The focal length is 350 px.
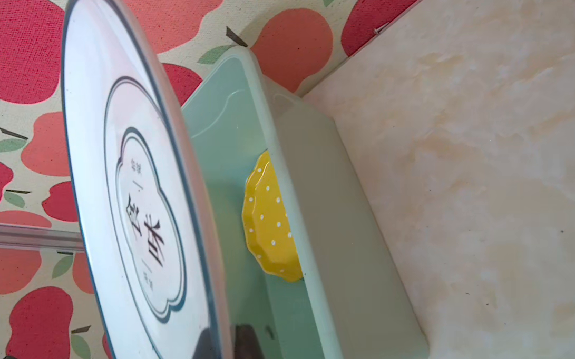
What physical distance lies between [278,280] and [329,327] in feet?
0.981

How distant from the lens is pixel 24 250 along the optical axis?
0.756 meters

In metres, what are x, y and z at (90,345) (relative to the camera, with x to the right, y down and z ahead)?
(-0.461, 0.361, 0.791)

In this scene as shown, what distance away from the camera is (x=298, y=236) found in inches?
11.61

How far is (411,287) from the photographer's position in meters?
0.431

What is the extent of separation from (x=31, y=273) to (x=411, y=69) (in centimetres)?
86.3

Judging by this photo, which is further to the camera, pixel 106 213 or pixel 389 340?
pixel 389 340

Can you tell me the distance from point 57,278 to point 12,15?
24.96 inches

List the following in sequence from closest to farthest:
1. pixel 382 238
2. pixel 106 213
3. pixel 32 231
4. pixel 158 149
pixel 158 149, pixel 106 213, pixel 382 238, pixel 32 231

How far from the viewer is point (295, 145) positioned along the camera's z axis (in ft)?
1.241

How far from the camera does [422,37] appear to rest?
46.4 cm

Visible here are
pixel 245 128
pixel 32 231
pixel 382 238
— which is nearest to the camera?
pixel 382 238

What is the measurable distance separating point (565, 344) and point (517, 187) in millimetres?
124

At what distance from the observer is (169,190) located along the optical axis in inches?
4.57

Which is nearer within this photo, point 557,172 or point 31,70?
point 557,172

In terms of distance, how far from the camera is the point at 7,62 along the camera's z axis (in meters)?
0.405

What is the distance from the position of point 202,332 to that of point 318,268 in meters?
0.201

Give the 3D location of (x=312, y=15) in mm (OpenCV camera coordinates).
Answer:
(32, -212, 481)

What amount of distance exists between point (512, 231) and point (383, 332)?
152 mm

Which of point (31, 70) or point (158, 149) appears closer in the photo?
point (158, 149)

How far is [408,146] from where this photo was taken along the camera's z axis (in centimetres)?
45.5

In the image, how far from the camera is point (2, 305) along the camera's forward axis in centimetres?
68.6

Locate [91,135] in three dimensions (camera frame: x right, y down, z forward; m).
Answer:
(-0.101, -0.021, 0.166)
